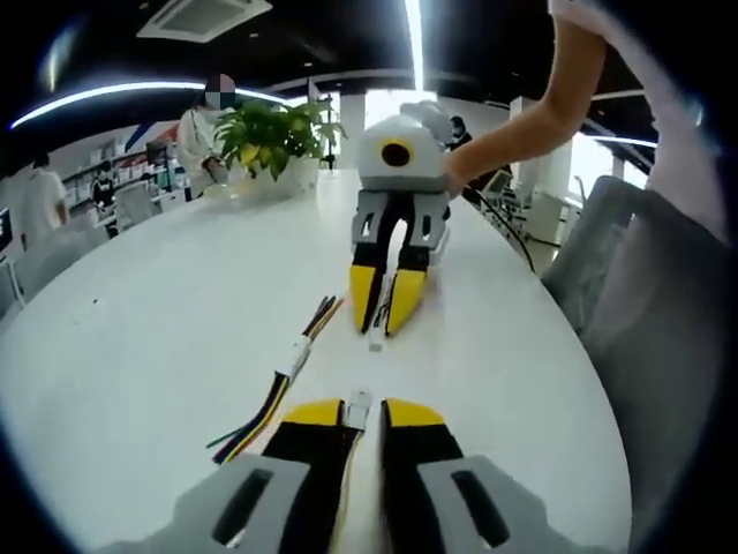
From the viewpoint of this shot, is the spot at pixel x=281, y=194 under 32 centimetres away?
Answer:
no
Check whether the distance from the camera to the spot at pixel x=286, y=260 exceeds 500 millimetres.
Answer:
no
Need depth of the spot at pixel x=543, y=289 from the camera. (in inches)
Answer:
9.4 inches or so.
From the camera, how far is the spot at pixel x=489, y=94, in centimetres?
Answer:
Roughly 326.1 centimetres from the viewpoint.
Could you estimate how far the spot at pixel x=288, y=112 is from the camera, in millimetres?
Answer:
497 millimetres or so.
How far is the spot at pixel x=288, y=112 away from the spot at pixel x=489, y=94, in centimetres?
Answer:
~511.8 centimetres
